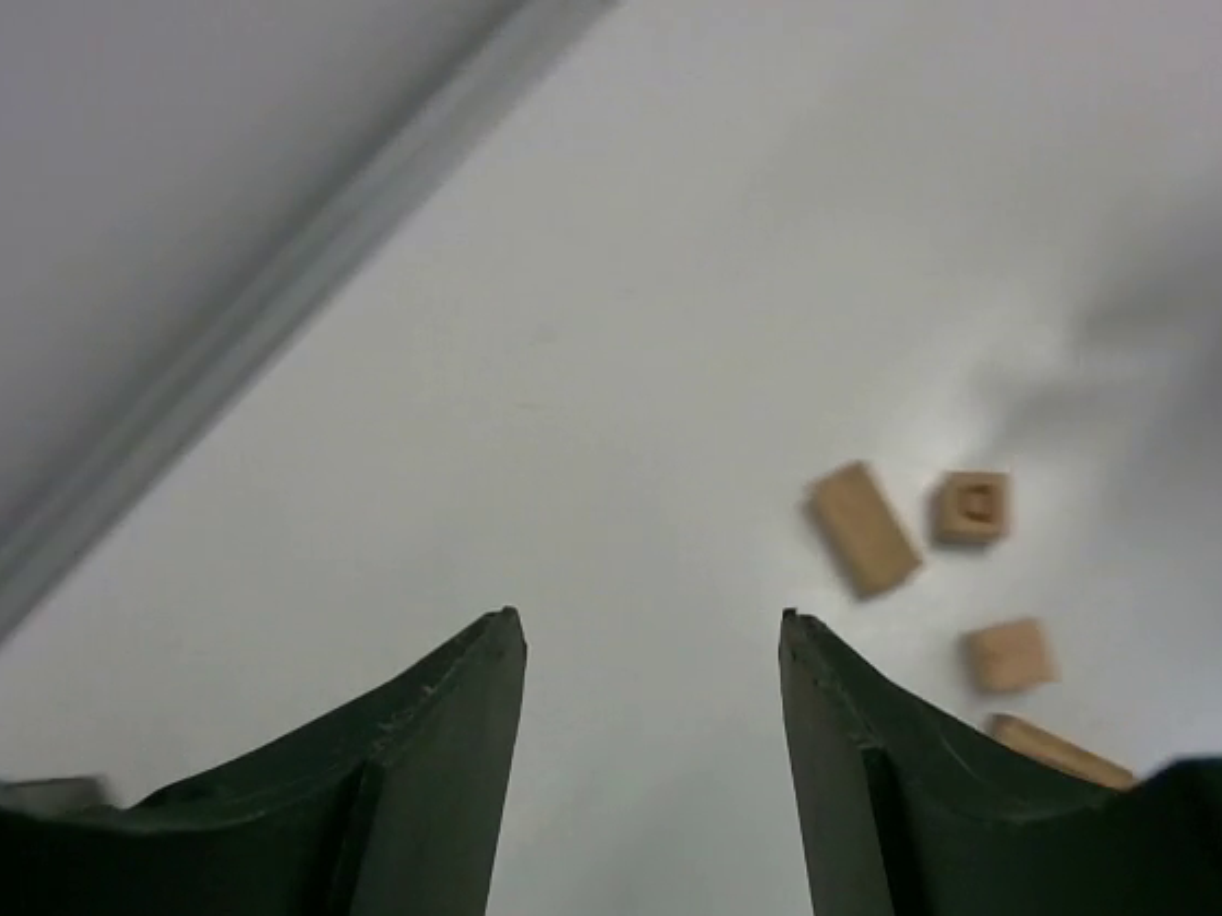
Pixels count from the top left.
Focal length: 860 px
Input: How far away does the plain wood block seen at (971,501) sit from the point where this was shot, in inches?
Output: 15.9 inches
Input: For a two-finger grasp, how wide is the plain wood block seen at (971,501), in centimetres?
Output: 3.4 centimetres
